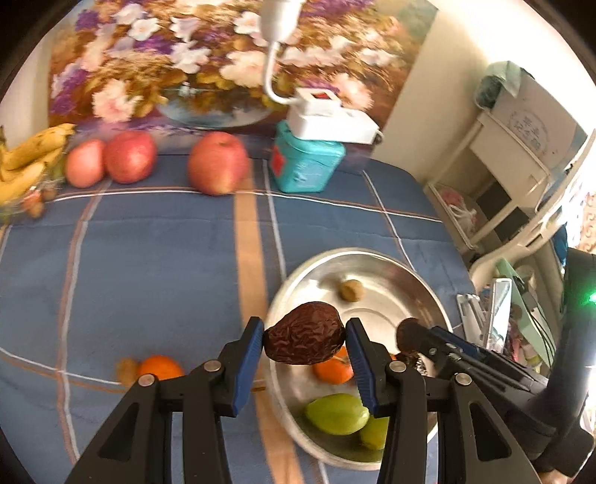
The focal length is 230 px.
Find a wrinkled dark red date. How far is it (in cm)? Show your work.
Pixel: (304, 338)
Edges: (265, 353), (341, 321)
Apparent size = sqrt((341 - 265)^2 + (353 - 321)^2) = 82 px
Physical size: about 4.1 cm
Distance from the camera = focal length * physical size / apparent size = 230 * 4.1 / 82 = 11.5 cm
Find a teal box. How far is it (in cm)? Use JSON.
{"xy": [304, 164], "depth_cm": 26.8}
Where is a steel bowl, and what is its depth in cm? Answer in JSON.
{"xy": [403, 271], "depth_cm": 26.1}
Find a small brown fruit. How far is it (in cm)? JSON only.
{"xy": [127, 369], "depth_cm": 12.5}
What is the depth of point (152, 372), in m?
0.127
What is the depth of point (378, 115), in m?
0.310
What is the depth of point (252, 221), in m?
0.256
